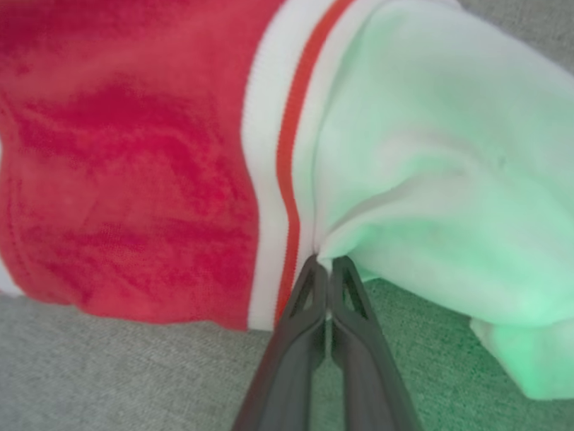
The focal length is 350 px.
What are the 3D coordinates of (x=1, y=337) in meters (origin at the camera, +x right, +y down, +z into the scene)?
(-0.098, 0.042, 0.129)

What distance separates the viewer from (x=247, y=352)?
114 mm

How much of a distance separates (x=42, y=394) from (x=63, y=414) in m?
0.010

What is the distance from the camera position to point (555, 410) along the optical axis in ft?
0.322

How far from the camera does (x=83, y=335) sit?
0.406 feet

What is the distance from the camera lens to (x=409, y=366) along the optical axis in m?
0.107

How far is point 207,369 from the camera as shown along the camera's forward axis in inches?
4.54

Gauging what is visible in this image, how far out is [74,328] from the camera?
125 mm

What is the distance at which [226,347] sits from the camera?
0.378 ft

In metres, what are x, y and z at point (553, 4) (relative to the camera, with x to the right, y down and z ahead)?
(0.105, -0.083, 0.122)

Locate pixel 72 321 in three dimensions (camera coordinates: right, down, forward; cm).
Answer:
(-7.2, 3.6, 12.5)

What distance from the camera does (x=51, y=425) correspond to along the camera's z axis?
0.400ft

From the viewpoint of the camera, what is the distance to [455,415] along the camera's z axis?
0.337 feet

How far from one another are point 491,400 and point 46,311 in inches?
5.83
